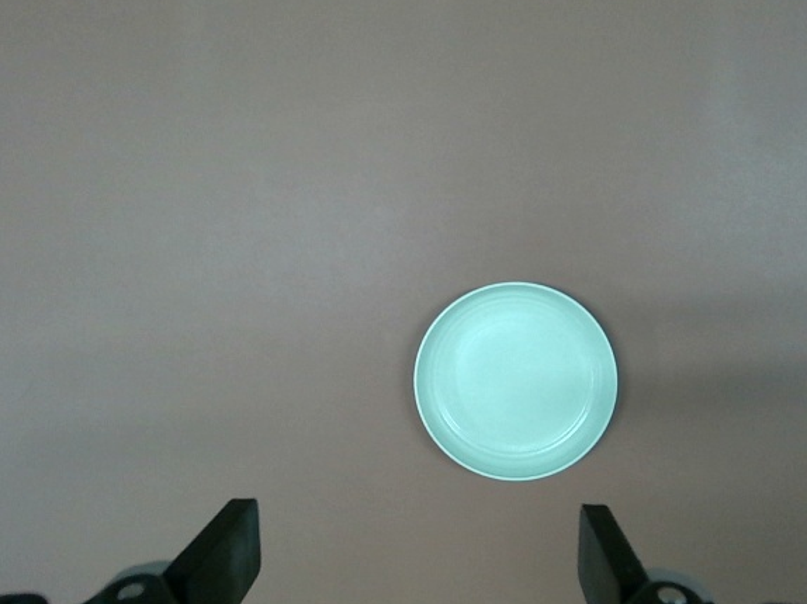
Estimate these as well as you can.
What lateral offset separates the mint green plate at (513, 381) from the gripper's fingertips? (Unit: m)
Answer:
0.070 m right to line up with the mint green plate.
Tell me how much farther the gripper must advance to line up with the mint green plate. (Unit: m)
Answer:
0.394 m or so.
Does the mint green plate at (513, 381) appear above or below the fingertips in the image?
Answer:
The mint green plate at (513, 381) appears above the fingertips in the image.
